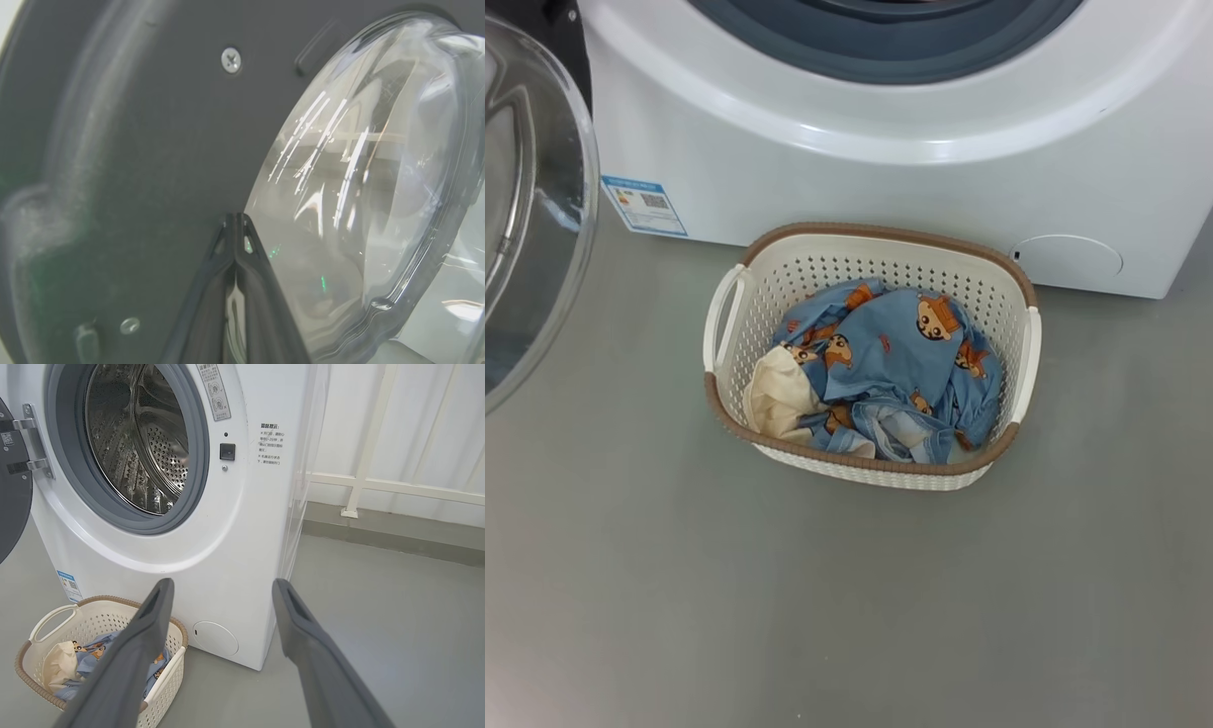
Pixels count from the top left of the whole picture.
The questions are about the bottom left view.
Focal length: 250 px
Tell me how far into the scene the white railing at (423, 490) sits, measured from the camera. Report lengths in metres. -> about 1.019 m
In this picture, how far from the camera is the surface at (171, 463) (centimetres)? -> about 72.2 cm
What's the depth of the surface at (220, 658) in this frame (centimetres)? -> about 57.7 cm
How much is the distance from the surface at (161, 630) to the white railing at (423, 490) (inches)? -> about 47.4 in
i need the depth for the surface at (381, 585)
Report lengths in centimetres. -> about 87.6 cm
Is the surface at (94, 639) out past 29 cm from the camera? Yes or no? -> yes
